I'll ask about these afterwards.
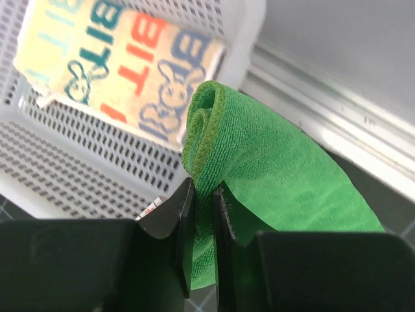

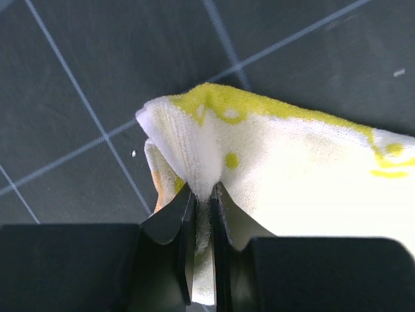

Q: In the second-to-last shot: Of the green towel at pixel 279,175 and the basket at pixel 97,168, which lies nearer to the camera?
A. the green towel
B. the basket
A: A.
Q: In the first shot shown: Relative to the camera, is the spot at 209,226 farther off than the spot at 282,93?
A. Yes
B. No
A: B.
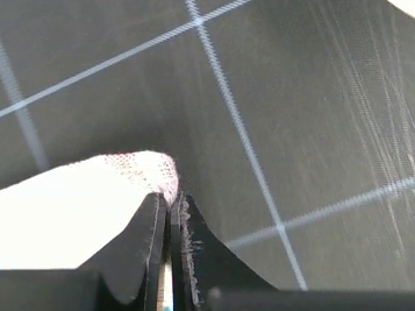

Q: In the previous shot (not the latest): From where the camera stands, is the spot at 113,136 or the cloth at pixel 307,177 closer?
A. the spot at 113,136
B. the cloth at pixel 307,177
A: B.
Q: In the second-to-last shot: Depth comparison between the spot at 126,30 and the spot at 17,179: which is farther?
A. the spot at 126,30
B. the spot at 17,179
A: B.
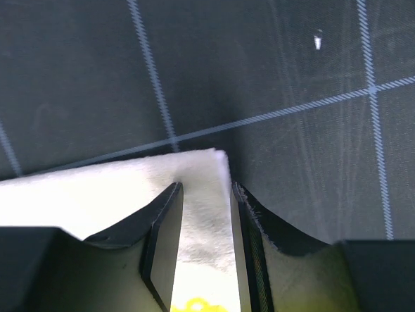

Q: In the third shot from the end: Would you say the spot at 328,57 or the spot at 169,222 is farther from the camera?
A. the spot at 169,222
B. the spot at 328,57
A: B.
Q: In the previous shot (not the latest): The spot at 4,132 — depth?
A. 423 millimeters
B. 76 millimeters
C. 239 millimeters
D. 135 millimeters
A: C.
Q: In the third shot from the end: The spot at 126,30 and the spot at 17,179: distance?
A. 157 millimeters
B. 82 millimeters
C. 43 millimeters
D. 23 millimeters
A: A.
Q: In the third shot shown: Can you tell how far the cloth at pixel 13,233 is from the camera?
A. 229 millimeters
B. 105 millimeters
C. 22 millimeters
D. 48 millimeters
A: A.
